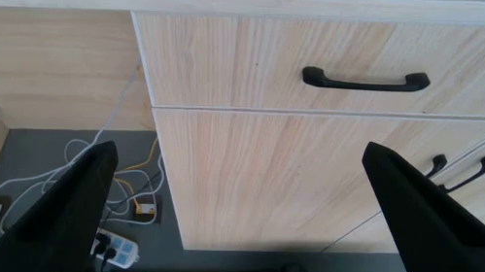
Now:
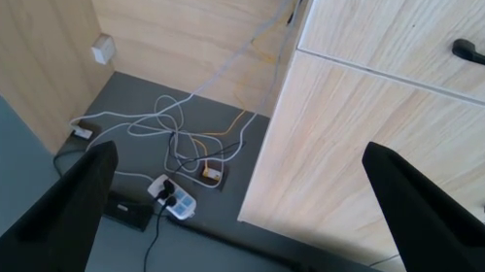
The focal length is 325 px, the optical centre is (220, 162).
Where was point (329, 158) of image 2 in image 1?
[240, 185]
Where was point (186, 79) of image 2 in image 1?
[89, 117]
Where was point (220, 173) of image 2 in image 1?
[153, 205]
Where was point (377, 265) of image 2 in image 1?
[328, 249]
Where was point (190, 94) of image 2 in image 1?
[98, 131]
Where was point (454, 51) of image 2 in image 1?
[306, 81]
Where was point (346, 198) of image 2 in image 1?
[273, 211]
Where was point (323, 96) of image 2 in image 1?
[203, 140]
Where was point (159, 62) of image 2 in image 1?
[54, 109]
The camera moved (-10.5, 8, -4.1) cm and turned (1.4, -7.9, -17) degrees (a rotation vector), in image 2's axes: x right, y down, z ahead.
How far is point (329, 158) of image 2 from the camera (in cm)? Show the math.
In image 1: (240, 185)
Lens distortion: small
Corrected for the turn = (240, 185) rotated by (-1.4, 7.9, 17) degrees = (276, 205)
Disparity in x = 276 − 329 = -53 px
Pixels from centre = 276 − 220 = 56 px
Depth = (focal length × move right − pixels from centre × move ahead) ÷ disparity = (325 × (-10.5) − 56 × (-4.1)) ÷ (-53) = (-3412.5 − (-229.6)) ÷ (-53) = -3182.9 ÷ (-53) = 60.1 cm
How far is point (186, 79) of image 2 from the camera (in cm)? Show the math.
In image 1: (89, 117)
Lens distortion: small
Corrected for the turn = (89, 117) rotated by (-1.4, 7.9, 17) degrees = (155, 98)
Disparity in x = 155 − 186 = -31 px
Pixels from centre = 155 − 220 = -65 px
Depth = (focal length × move right − pixels from centre × move ahead) ÷ disparity = (325 × (-10.5) − (-65) × (-4.1)) ÷ (-31) = (-3412.5 − 266.5) ÷ (-31) = -3679 ÷ (-31) = 118.7 cm
